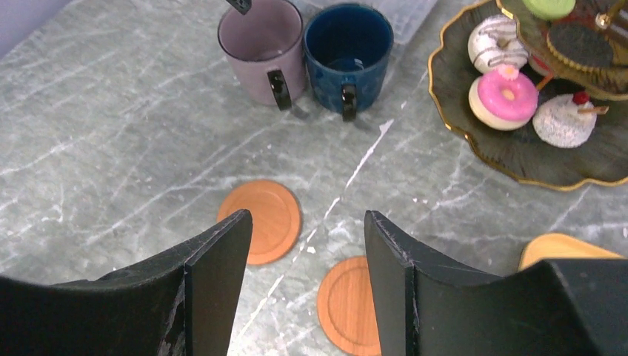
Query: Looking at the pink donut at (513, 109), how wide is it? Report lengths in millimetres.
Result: roughly 60mm
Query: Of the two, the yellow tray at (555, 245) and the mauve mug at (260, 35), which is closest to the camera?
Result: the yellow tray
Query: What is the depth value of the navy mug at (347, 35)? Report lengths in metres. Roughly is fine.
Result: roughly 0.36m
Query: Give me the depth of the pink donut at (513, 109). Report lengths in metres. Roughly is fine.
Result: roughly 0.33m
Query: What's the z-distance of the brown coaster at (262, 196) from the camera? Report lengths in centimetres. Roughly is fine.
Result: roughly 35cm
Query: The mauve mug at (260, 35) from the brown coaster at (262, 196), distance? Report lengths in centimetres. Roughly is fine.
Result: roughly 19cm
